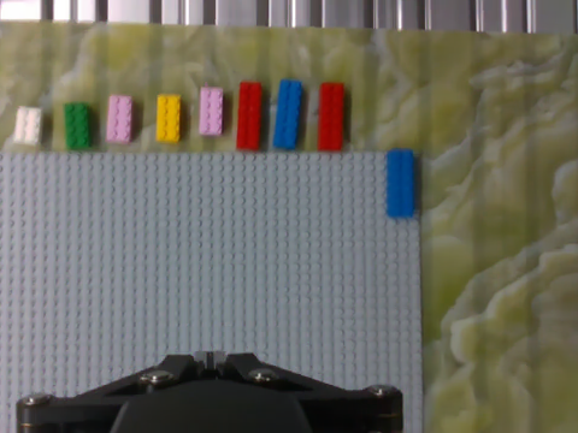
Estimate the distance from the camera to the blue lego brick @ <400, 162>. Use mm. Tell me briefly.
376 millimetres, roughly.
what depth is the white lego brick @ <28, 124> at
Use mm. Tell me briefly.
Around 380 millimetres.
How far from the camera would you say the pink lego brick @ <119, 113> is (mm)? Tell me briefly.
Somewhere near 376 millimetres.
